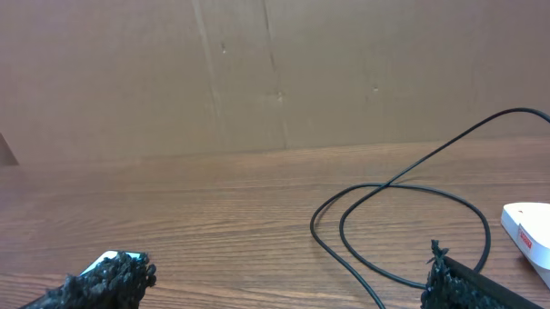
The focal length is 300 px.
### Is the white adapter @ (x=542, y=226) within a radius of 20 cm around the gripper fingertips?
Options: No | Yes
No

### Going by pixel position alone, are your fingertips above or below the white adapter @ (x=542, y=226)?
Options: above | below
below

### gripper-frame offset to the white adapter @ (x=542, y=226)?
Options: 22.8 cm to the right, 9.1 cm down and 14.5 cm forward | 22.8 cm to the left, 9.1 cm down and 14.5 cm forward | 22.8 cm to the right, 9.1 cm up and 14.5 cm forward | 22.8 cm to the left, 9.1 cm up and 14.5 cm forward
22.8 cm to the right, 9.1 cm down and 14.5 cm forward

